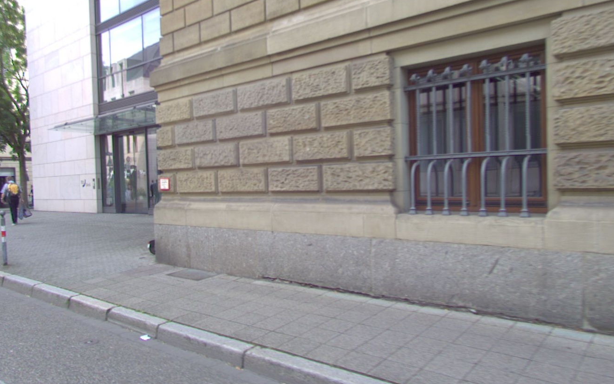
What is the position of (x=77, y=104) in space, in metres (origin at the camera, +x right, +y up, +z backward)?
(-10.39, 3.86, -20.35)

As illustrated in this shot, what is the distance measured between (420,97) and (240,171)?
2783 millimetres

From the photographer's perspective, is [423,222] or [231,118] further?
[231,118]

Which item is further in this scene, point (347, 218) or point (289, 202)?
point (289, 202)

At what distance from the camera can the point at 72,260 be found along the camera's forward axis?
333 inches

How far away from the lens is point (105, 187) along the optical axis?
65.3 feet

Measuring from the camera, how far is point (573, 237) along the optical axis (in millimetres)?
4262

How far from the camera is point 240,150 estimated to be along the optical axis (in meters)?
6.81

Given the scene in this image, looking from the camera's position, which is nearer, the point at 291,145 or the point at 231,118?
the point at 291,145

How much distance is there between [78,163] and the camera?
20.5m

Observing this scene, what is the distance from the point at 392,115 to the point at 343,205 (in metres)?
1.18

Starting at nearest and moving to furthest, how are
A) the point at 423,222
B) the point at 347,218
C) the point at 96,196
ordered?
the point at 423,222
the point at 347,218
the point at 96,196

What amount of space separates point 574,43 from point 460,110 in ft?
3.82

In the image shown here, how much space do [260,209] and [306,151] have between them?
42.2 inches

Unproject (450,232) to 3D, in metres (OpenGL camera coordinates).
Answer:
(1.46, -0.40, -4.90)

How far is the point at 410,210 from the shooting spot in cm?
536

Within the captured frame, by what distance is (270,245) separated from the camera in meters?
6.39

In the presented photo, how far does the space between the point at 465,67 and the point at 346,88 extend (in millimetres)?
1314

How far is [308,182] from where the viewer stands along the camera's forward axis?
6014 millimetres

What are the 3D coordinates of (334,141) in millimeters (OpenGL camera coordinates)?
(330, 595, -5742)

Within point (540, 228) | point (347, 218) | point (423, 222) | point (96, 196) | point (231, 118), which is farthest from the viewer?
point (96, 196)

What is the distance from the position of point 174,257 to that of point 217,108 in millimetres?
2587

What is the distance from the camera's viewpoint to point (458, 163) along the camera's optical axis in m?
5.08
